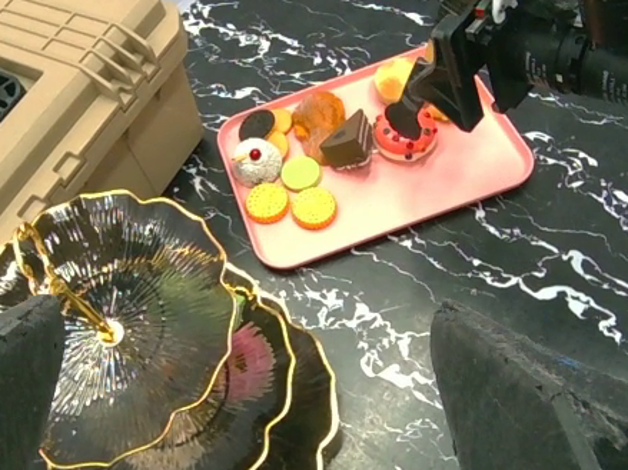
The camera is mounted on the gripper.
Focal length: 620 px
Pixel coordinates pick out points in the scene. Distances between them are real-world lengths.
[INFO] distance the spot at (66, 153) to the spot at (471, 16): 34.2 centimetres
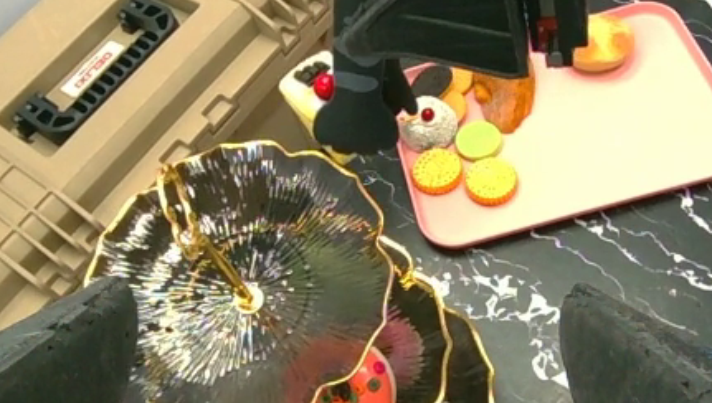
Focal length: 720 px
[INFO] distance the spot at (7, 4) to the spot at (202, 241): 43.8 centimetres
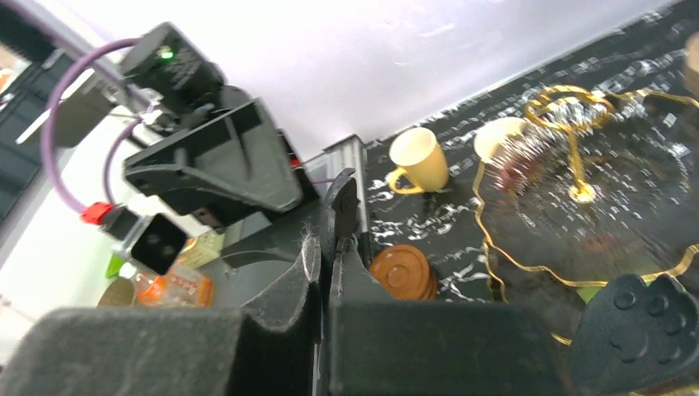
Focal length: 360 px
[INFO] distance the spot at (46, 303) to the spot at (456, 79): 230.1 centimetres
